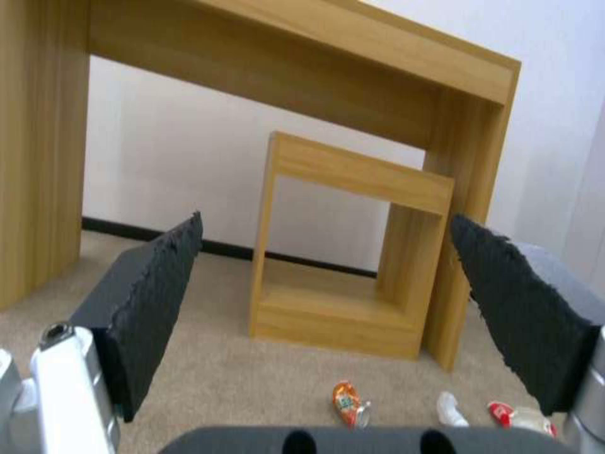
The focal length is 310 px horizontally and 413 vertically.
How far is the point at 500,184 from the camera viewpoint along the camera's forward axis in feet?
5.526

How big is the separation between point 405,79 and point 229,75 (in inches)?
26.14

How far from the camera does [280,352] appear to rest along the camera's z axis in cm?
90.0

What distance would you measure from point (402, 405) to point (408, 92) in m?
0.854

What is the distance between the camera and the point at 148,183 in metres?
1.381

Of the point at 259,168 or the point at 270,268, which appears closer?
the point at 270,268

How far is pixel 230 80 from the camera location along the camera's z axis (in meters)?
1.105

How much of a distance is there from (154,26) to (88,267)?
67.6cm

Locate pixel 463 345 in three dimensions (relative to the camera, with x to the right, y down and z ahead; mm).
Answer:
(656, 362, 1221)

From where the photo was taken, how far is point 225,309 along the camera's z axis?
3.416 feet

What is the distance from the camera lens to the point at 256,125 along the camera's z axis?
4.702 feet

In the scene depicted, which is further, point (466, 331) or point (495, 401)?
point (466, 331)

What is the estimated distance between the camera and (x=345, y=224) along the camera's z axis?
1555 millimetres

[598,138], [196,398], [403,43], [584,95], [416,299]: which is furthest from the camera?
[584,95]

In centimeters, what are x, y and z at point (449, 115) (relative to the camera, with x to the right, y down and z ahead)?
(56.3, -32.0, 115.4)

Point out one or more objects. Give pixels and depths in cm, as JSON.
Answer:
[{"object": "small wooden shelf", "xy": [340, 252], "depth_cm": 156.8}, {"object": "big wooden table", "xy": [302, 57], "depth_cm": 108.2}]

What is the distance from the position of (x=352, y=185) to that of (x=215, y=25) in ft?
2.053

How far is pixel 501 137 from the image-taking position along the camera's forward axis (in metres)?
0.920
